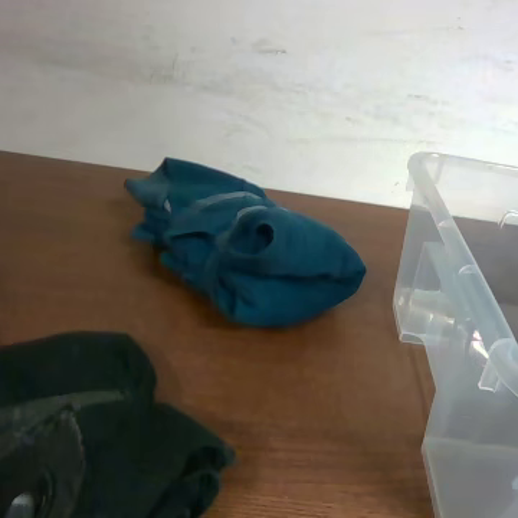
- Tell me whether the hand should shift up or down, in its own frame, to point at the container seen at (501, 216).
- Shift down.
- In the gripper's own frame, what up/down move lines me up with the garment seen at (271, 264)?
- The gripper should go 8.9 centimetres down.
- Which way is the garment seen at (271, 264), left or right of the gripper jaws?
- Hmm, left.
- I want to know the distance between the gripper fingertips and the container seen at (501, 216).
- Estimated at 36.7 centimetres.
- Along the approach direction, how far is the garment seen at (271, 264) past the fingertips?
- Around 25.0 centimetres forward.
